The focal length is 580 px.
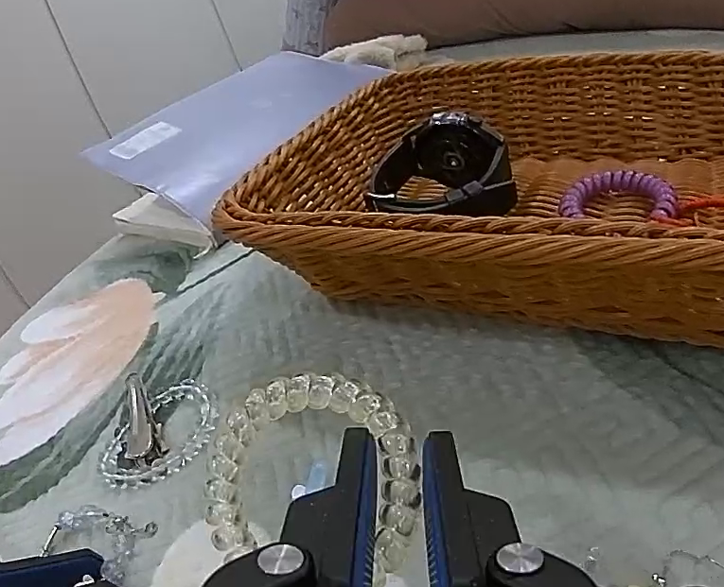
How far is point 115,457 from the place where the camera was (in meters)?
0.25

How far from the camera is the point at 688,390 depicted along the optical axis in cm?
17.6

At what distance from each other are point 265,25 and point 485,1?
39.53 inches

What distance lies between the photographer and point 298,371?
0.849ft

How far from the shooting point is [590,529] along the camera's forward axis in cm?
15.3

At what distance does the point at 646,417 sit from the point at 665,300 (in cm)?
4.0

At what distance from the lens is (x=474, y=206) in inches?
9.71

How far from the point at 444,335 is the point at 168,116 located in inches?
14.73

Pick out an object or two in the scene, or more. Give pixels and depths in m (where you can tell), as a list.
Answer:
- basket (554, 275)
- clear bead bracelet (251, 426)
- watch (445, 176)
- purple coil (610, 195): 0.248 m
- quilt (686, 426): 0.166 m

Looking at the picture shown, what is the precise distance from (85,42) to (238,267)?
99.7cm

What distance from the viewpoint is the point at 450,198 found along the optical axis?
0.25 metres

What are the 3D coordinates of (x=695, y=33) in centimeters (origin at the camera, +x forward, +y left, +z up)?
(46.3, -32.4, 25.9)

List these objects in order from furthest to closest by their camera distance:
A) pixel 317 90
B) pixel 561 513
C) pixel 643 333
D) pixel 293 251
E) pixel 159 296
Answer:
pixel 317 90 > pixel 159 296 > pixel 293 251 > pixel 643 333 > pixel 561 513

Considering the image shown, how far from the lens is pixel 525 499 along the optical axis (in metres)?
0.17

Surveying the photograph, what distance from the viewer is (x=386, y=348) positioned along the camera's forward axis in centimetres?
25.1

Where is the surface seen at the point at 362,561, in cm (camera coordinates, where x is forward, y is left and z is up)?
(8.1, 0.0, -4.0)

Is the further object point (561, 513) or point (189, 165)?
point (189, 165)

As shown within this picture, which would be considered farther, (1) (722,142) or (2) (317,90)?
(2) (317,90)
